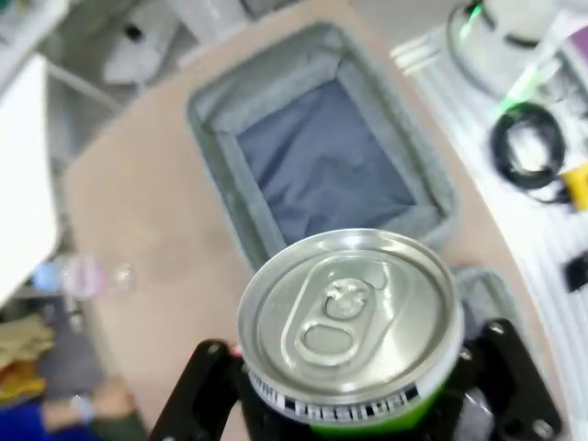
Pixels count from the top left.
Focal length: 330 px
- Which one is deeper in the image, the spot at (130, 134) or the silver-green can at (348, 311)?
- the spot at (130, 134)
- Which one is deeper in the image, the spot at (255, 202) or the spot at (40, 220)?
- the spot at (40, 220)
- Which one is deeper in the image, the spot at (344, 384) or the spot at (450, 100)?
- the spot at (450, 100)
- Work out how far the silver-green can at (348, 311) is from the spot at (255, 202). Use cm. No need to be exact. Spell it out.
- thirty-five centimetres
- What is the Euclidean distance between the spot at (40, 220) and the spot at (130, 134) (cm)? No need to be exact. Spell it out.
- thirty centimetres
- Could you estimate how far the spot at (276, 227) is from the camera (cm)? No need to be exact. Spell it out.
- forty-one centimetres
